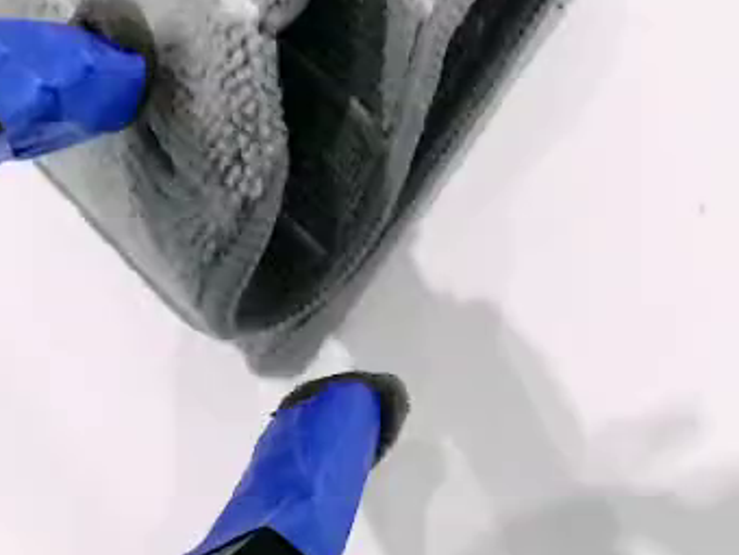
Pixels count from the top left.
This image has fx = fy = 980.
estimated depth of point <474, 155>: 15.7 cm
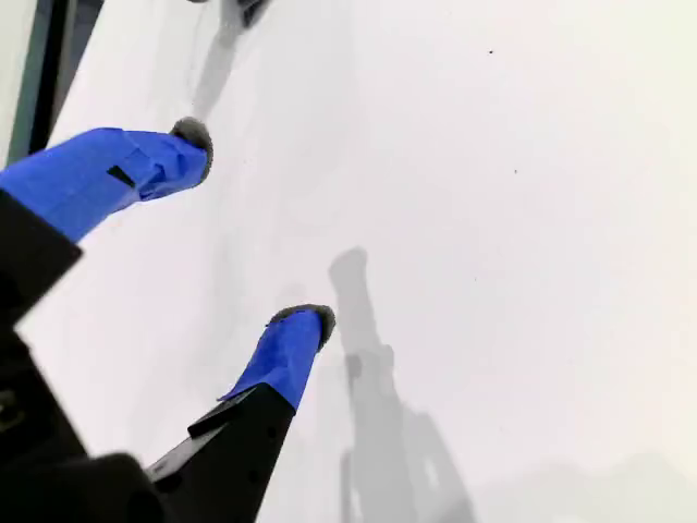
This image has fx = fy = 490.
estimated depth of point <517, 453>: 12.2 cm
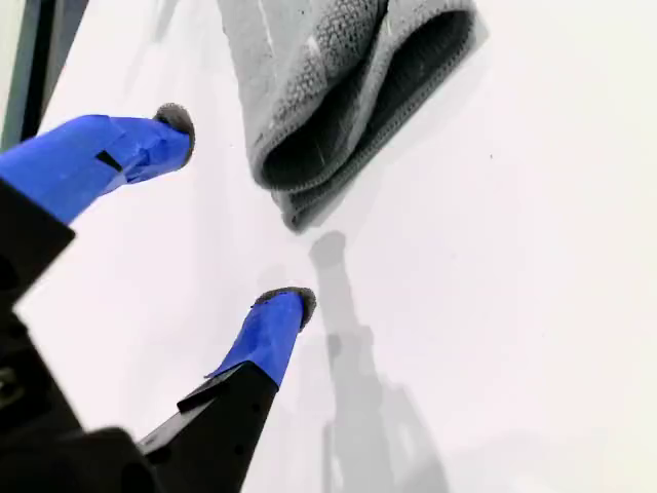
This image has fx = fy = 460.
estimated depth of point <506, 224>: 11.9 cm
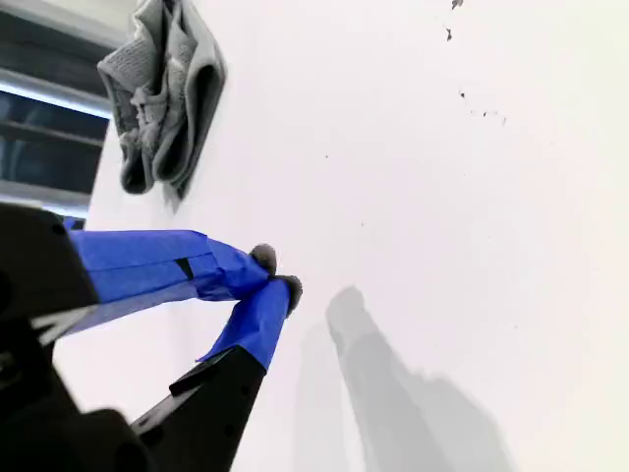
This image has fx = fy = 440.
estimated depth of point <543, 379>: 9.8 cm
